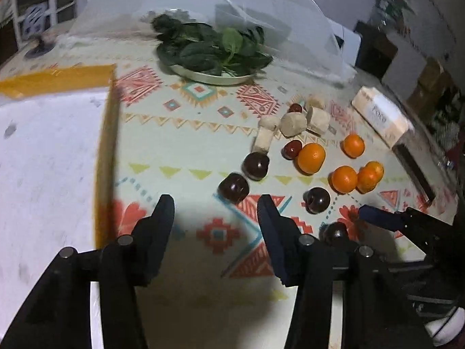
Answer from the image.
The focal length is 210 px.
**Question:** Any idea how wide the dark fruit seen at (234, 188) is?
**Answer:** ~2.5 centimeters.

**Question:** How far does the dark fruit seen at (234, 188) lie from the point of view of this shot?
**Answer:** ~17.2 centimeters.

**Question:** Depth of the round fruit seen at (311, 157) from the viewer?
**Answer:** ~20.7 centimeters.

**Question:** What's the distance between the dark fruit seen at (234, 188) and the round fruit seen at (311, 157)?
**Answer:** ~9.6 centimeters.

